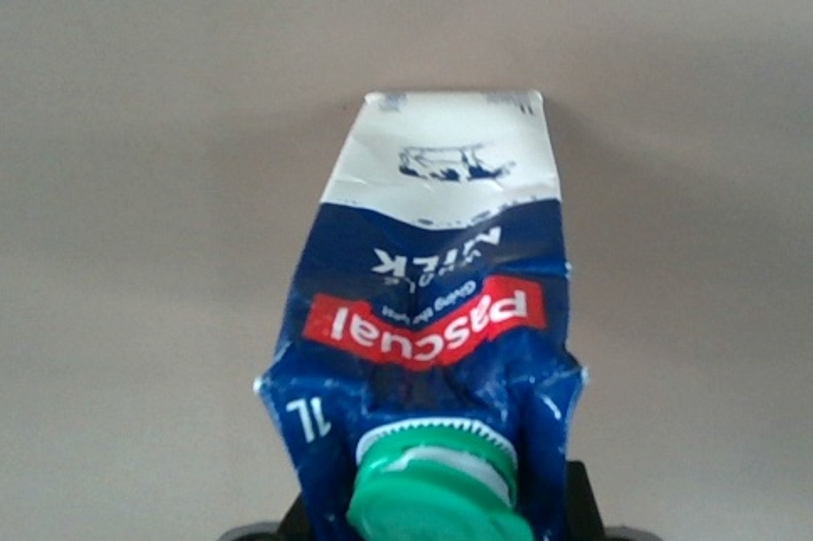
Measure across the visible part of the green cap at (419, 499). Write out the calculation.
Physical size ≈ 2.9 cm
Edge pixels: (351, 499), (515, 499)
Size in the image = 515 − 351 = 164 px
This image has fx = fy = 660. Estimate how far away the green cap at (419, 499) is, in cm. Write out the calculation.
Distance = focal length × physical size / size in the image = 660 × 2.9 / 164 = 11.7 cm
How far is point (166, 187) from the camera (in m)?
0.297
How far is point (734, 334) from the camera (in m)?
0.333
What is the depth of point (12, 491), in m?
0.396
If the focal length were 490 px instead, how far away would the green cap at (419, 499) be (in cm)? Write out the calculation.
Distance = focal length × physical size / size in the image = 490 × 2.9 / 164 = 8.7 cm
